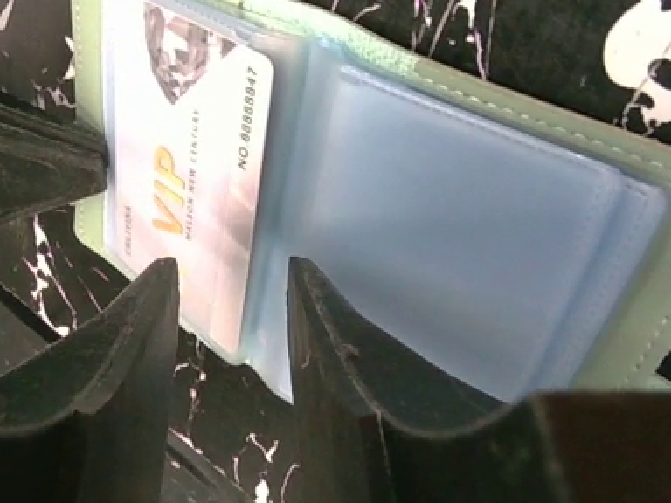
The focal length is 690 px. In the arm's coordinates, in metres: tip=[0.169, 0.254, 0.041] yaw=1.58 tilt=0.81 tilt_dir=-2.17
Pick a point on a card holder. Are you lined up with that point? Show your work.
Card holder: at (539, 247)
Going straight down, the gripper lands at: (287, 241)
Offset right in the picture: about 0.056 m
Offset up in the picture: about 0.019 m
Picture right, in the arm's axes = (cos(yaw), sin(yaw)) = (cos(1.58), sin(1.58)) = (-0.009, 1.000)
Picture up, in the arm's axes = (-sin(yaw), cos(yaw)) = (-1.000, -0.009)
Move = offset right * picture right + offset up * picture up = 0.056 * (-0.009, 1.000) + 0.019 * (-1.000, -0.009) = (-0.020, 0.056) m
Target = tip + move = (0.169, 0.254) + (-0.020, 0.056) = (0.149, 0.310) m
Length of the move = sqrt((-0.020)^2 + 0.056^2) = 0.059 m
Lined up (within 0.02 m)? 0.059 >= 0.02, so no
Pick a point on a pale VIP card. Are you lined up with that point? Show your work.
Pale VIP card: at (189, 89)
Going straight down, the gripper lands at: (287, 241)
Offset right in the picture: about -0.029 m
Offset up in the picture: about 0.031 m
Picture right, in the arm's axes = (cos(yaw), sin(yaw)) = (cos(1.58), sin(1.58)) = (-0.009, 1.000)
Picture up, in the arm's axes = (-sin(yaw), cos(yaw)) = (-1.000, -0.009)
Move = offset right * picture right + offset up * picture up = -0.029 * (-0.009, 1.000) + 0.031 * (-1.000, -0.009) = (-0.031, -0.029) m
Target = tip + move = (0.169, 0.254) + (-0.031, -0.029) = (0.138, 0.225) m
Length of the move = sqrt((-0.031)^2 + (-0.029)^2) = 0.042 m
Lined up (within 0.02 m)? 0.042 >= 0.02, so no
